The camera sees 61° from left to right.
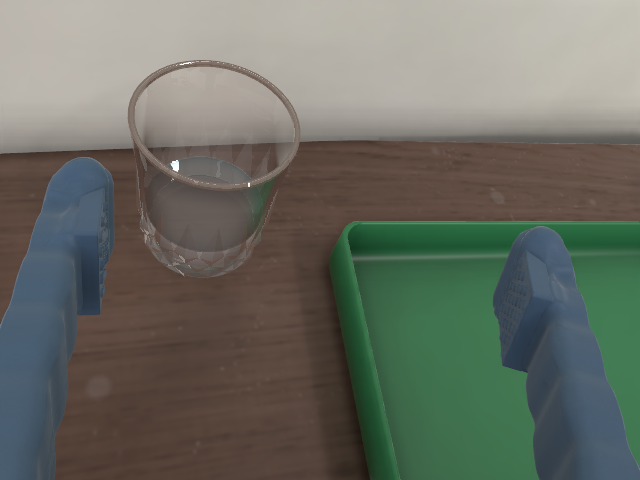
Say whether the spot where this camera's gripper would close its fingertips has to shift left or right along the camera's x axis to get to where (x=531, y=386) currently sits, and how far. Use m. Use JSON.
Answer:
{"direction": "right", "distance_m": 0.055}

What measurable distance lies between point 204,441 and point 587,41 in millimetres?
336

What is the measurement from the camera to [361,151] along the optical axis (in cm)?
37.6

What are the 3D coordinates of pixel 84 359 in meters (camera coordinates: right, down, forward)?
(-0.112, 0.057, 0.258)

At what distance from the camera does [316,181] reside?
351 millimetres

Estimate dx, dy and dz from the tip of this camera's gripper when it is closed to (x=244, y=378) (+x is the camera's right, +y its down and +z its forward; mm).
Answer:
(-36, 71, 96)

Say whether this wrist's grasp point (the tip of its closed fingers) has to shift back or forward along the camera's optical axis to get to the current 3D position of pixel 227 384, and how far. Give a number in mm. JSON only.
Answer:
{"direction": "forward", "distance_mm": 92}

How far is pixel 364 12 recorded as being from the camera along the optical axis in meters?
0.286

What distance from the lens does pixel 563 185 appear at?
1.350 feet

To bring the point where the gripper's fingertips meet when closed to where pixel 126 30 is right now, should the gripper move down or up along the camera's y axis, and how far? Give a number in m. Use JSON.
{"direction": "up", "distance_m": 0.098}

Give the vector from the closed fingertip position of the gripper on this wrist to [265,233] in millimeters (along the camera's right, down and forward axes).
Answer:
(-30, -2, 144)

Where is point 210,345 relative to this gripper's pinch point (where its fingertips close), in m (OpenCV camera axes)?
(-0.054, 0.055, 0.100)

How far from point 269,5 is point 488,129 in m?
0.215

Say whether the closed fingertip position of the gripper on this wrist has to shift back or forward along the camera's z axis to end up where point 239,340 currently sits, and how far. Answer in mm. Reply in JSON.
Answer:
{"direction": "forward", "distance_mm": 106}

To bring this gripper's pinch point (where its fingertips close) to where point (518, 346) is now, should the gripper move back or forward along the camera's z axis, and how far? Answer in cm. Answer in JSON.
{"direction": "back", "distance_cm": 2.7}

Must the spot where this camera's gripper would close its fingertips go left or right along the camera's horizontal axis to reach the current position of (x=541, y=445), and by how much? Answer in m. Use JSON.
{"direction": "right", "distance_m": 0.050}

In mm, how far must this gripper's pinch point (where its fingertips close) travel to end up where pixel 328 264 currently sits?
145

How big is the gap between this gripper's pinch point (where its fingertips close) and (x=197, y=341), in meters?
0.128

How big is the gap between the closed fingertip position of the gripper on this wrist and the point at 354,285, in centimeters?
10.5

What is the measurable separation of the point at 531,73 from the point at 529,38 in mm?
36
